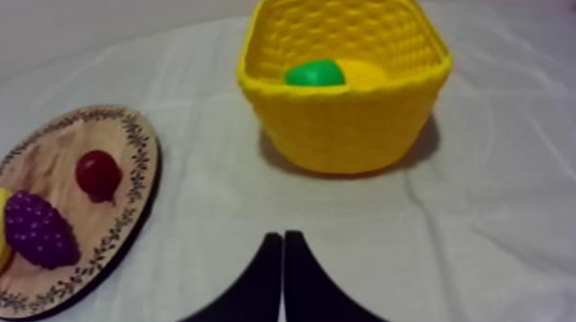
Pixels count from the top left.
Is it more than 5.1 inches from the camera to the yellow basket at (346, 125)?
yes
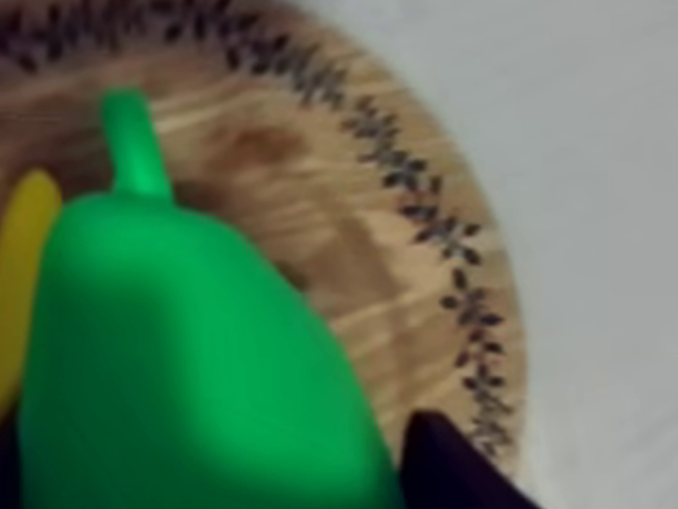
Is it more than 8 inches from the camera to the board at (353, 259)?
yes
